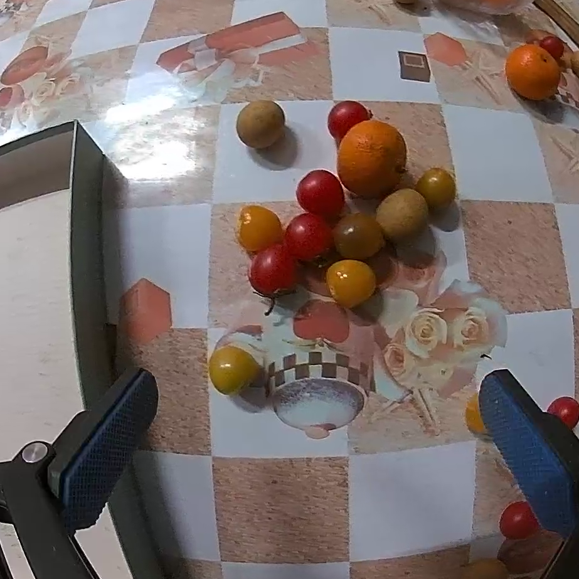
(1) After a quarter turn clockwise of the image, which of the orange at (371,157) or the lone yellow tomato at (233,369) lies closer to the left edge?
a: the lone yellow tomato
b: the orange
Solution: a: the lone yellow tomato
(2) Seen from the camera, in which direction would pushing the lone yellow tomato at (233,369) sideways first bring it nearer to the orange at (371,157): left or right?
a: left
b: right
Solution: b: right
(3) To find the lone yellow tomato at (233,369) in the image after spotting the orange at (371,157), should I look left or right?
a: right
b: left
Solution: b: left
